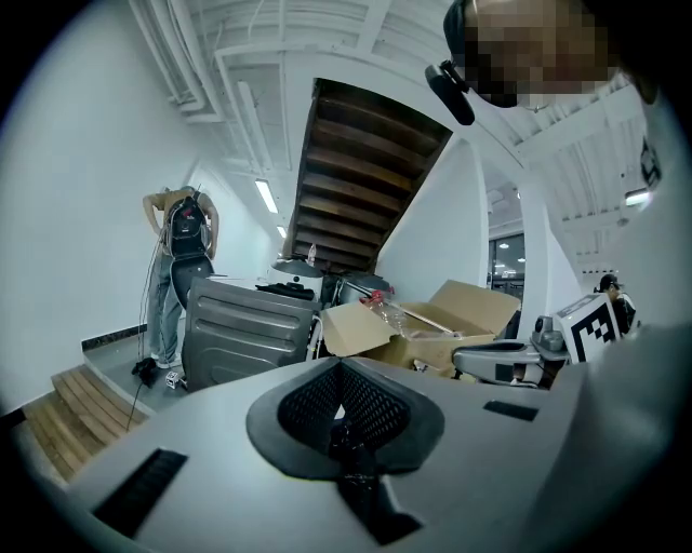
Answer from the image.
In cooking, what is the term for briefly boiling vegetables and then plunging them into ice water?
Blanching
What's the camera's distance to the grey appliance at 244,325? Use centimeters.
54.3cm
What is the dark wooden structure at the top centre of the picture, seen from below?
A staircase
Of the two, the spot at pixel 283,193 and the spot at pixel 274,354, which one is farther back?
the spot at pixel 283,193
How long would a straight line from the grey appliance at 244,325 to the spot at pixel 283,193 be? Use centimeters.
337.9cm
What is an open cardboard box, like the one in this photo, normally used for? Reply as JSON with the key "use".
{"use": "storing or shipping items"}
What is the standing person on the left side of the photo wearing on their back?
A black backpack
